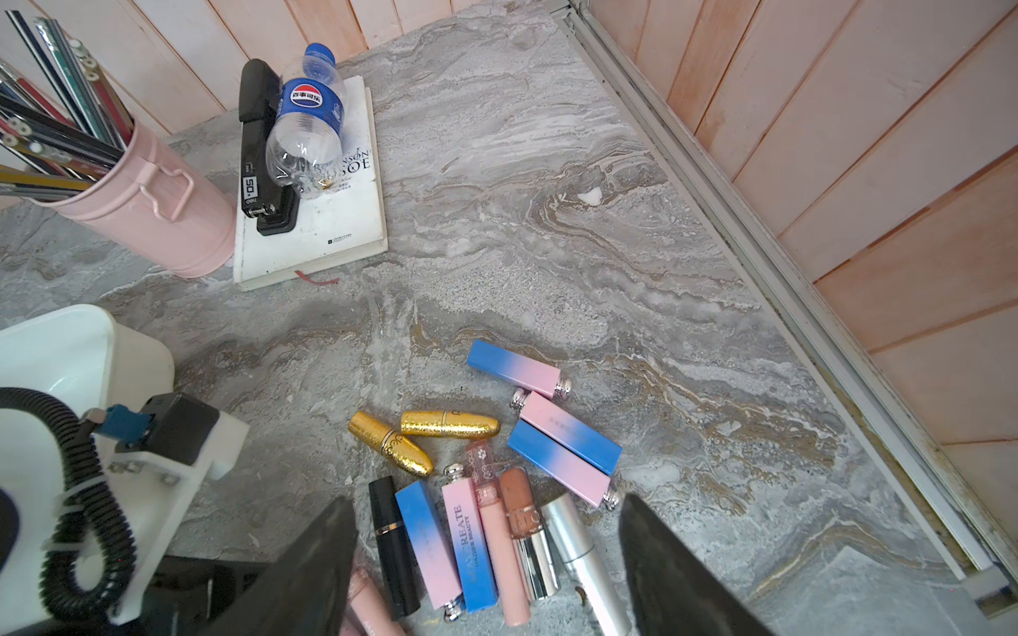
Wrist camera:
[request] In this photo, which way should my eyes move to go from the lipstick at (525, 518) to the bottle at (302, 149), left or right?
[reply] left
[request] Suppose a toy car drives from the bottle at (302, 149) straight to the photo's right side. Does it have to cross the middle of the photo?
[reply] yes
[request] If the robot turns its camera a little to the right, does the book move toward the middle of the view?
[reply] no
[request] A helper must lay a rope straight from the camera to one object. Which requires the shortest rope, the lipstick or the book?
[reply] the lipstick
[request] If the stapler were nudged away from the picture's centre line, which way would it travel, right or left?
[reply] left
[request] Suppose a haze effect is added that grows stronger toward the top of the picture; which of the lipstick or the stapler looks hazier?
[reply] the stapler
